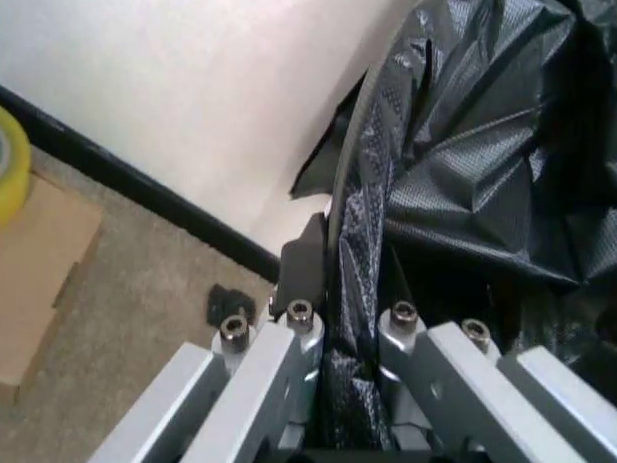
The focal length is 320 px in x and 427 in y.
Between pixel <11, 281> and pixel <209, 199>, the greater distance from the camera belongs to pixel <209, 199>.
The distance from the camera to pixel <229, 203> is 539 millimetres.
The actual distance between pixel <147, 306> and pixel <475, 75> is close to 479 millimetres.
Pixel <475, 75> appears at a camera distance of 133 millimetres.
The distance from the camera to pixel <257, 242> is 593 millimetres.
